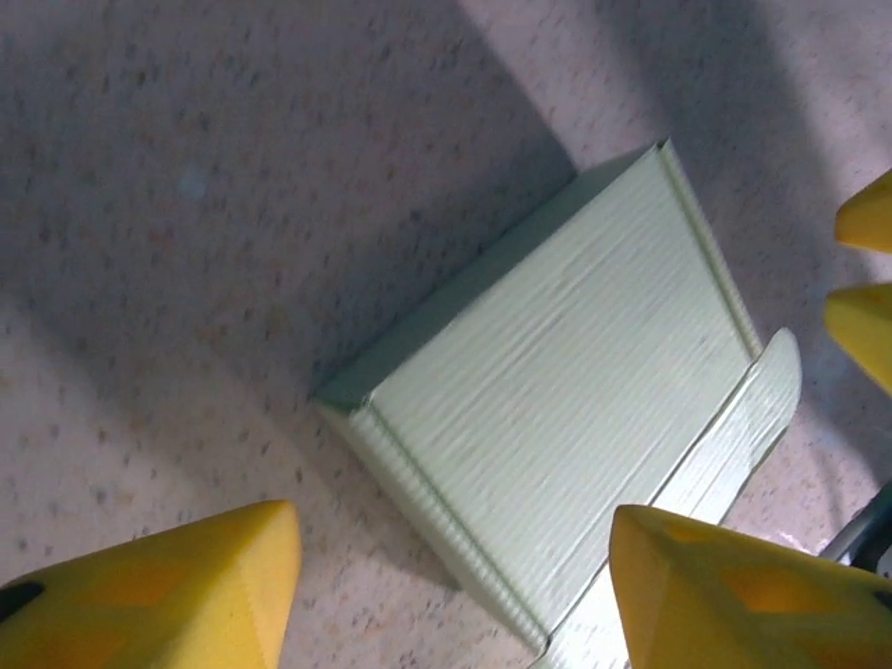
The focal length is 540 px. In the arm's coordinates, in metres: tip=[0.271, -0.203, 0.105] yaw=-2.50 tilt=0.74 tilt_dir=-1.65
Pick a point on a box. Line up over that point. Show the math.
Box: pixel (556, 406)
Going straight down, the gripper lands at: (305, 455)
Error right in the image ~ 0.068 m
Error up in the image ~ 0.016 m
Image right, in the arm's axes = (cos(yaw), sin(yaw)) = (cos(-2.50), sin(-2.50)) = (-0.801, -0.598)
Image up, in the arm's axes = (-sin(yaw), cos(yaw)) = (0.598, -0.801)
Move = error right * image right + error up * image up = 0.068 * (-0.801, -0.598) + 0.016 * (0.598, -0.801) = (-0.045, -0.053) m
New position = tip + move = (0.271, -0.203) + (-0.045, -0.053) = (0.226, -0.256) m
Length of the move = sqrt((-0.045)**2 + (-0.053)**2) = 0.070 m
Lined up before moving (within 0.02 m)? 0.070 >= 0.02, so no
